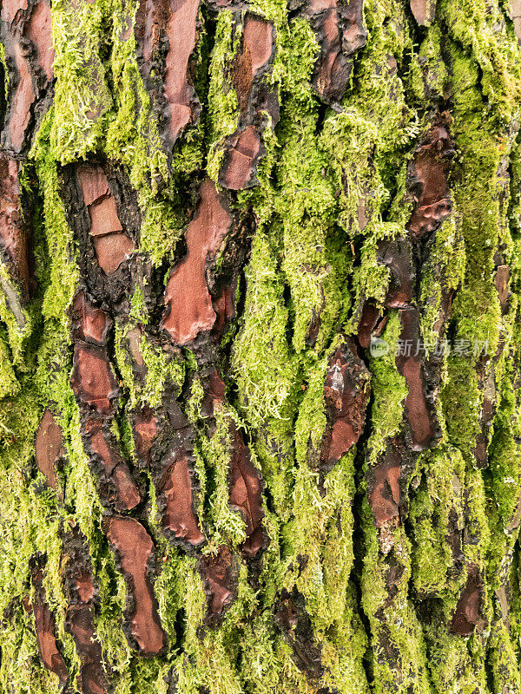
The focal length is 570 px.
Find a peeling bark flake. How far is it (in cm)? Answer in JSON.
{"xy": [192, 269], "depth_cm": 38.5}
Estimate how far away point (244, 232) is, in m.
0.39
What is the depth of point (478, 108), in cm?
40.2
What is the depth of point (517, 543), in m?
0.46
